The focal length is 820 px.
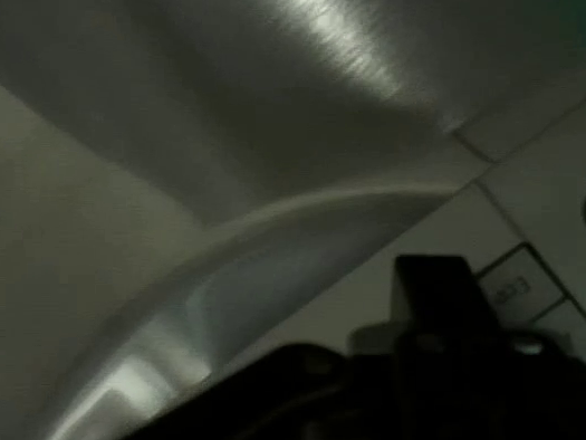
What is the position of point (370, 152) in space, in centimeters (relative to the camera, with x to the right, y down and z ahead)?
(2.1, -1.9, 22.7)

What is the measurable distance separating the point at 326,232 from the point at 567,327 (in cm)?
7.5

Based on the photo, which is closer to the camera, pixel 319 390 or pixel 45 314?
pixel 319 390

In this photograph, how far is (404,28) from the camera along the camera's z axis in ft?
0.79

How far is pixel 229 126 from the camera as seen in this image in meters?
0.26

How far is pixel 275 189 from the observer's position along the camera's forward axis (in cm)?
24.0

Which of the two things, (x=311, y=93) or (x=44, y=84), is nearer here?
(x=311, y=93)

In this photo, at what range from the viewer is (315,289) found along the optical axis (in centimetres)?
21.3

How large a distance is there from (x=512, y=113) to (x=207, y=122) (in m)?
0.10

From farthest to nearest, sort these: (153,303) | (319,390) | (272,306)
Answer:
(153,303), (272,306), (319,390)

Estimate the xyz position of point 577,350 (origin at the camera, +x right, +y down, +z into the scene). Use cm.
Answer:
(5.6, 2.6, 16.2)

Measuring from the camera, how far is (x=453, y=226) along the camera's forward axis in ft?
0.61

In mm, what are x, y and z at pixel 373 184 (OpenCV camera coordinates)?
(22, -9, 221)

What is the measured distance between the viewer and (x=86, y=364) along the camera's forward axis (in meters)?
0.25

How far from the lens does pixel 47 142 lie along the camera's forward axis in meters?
0.31

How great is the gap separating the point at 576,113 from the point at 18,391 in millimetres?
185

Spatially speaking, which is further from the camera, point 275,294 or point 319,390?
point 275,294

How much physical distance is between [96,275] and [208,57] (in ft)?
0.28

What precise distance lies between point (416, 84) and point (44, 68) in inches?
6.99

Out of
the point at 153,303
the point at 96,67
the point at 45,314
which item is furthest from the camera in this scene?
the point at 96,67

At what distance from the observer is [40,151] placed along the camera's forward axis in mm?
312

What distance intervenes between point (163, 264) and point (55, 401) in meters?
0.05

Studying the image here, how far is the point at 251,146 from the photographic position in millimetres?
253
